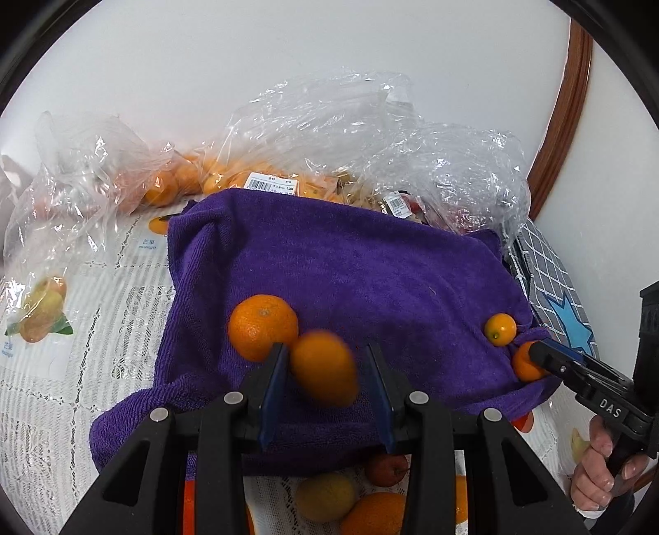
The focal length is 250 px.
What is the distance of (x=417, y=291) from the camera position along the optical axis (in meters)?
0.229

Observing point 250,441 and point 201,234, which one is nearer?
point 250,441

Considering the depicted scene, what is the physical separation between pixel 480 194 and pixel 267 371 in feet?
1.194

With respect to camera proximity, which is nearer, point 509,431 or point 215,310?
point 509,431

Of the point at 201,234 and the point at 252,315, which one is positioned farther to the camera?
the point at 201,234

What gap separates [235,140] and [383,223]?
0.199 m

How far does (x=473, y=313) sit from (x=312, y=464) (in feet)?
0.705

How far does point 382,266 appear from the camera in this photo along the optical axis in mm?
244

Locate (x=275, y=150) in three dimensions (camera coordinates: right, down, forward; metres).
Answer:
(-0.060, -0.162, 0.269)

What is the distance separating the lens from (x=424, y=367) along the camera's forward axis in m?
0.169

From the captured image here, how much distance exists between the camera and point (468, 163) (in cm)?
28.9

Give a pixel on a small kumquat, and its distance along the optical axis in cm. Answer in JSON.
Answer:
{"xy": [500, 329], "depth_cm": 19.1}

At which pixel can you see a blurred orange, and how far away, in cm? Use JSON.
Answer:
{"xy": [325, 368], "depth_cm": 11.9}

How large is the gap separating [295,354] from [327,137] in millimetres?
280

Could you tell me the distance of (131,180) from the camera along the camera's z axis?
17.3 cm

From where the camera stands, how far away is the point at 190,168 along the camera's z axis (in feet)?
0.816

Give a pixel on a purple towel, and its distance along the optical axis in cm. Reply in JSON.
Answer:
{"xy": [350, 280], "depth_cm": 21.5}

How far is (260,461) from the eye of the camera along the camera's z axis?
0.088m

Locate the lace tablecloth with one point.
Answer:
(61,391)

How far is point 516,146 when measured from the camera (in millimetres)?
222

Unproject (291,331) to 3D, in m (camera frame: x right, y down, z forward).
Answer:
(-0.019, 0.025, 0.137)
